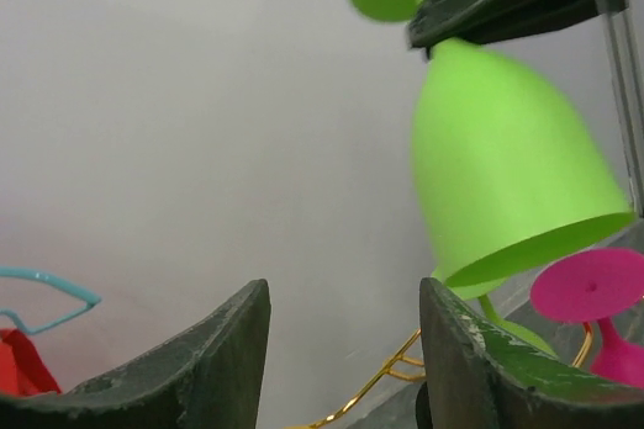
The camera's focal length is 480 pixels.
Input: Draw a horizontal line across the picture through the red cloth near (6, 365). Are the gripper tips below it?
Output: no
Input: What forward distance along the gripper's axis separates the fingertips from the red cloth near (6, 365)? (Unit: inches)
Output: 2.8 inches
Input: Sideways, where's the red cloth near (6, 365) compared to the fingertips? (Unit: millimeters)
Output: 257 millimeters to the left
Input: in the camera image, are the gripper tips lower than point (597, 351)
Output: no
